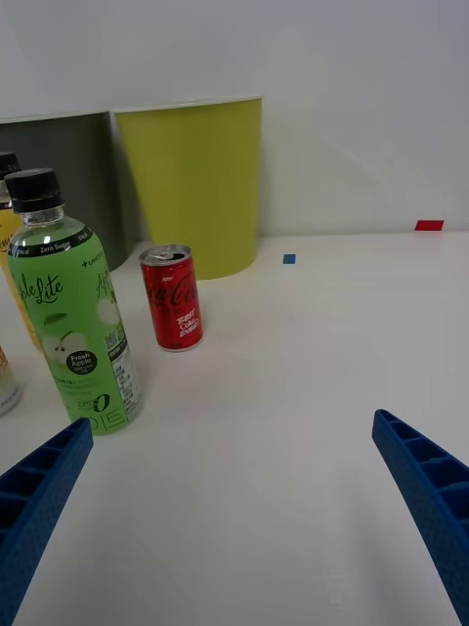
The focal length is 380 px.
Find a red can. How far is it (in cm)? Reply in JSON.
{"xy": [175, 299], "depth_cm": 37.8}
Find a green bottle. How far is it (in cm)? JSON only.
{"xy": [77, 324], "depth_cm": 26.4}
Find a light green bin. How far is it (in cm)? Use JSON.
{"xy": [195, 181], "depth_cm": 48.0}
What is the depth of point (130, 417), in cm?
32.6
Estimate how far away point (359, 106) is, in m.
0.554
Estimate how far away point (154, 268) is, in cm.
36.3
